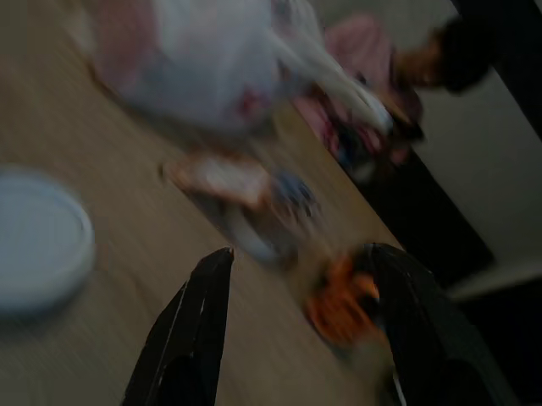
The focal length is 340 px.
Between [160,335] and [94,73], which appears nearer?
[160,335]

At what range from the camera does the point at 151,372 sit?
0.064 metres

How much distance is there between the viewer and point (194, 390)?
72 mm

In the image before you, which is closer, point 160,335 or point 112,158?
point 160,335

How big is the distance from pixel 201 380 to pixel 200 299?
17 millimetres

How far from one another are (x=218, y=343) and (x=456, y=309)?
0.184 feet

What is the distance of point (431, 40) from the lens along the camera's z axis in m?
0.935

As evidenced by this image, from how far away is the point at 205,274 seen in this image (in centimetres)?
8.9

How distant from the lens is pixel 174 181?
304 mm

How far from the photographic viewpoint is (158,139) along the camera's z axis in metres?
0.318

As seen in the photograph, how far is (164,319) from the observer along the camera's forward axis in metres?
0.075

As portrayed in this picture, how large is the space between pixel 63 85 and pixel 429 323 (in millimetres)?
314

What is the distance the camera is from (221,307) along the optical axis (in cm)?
9.1

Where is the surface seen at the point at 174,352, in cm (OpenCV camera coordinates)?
(-1.9, 3.0, 6.7)

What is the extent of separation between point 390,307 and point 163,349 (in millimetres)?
58

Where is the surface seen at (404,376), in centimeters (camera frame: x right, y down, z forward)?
(3.2, 4.3, 8.2)
